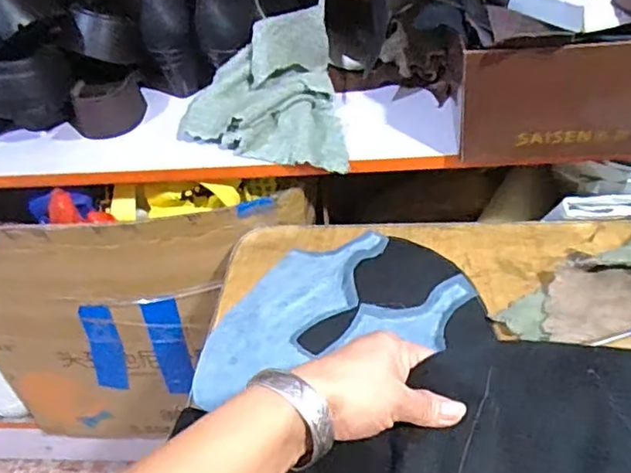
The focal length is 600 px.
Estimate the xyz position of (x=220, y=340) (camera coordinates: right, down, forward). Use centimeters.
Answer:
(-8.8, 9.7, 56.1)

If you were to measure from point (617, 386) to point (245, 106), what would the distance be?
46.1 centimetres

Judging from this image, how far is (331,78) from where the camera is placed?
74.2cm

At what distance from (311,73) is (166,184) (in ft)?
0.72

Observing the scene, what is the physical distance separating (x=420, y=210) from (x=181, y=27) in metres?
0.39

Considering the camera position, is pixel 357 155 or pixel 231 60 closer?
pixel 357 155

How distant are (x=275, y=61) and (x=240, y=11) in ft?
0.25

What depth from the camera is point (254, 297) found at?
0.60 meters

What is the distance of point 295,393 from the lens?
0.33 m

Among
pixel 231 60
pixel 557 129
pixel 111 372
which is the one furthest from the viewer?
pixel 111 372

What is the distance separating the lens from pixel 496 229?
63.9 centimetres

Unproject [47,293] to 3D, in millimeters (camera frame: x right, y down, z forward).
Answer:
(-335, 71, 753)

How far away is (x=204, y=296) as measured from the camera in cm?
75.6

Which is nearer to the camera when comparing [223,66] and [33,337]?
[223,66]

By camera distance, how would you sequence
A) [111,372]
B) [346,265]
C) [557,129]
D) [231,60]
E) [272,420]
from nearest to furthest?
[272,420] < [557,129] < [346,265] < [231,60] < [111,372]

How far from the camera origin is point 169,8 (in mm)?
706

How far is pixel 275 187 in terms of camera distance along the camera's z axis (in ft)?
2.38

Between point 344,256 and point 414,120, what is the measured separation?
0.18 meters

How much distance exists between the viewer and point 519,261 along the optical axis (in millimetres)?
599

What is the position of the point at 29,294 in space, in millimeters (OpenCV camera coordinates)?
(-362, 73, 764)

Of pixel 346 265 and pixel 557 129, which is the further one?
pixel 346 265

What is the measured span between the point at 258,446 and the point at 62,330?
2.019 feet

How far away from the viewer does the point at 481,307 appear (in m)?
0.56
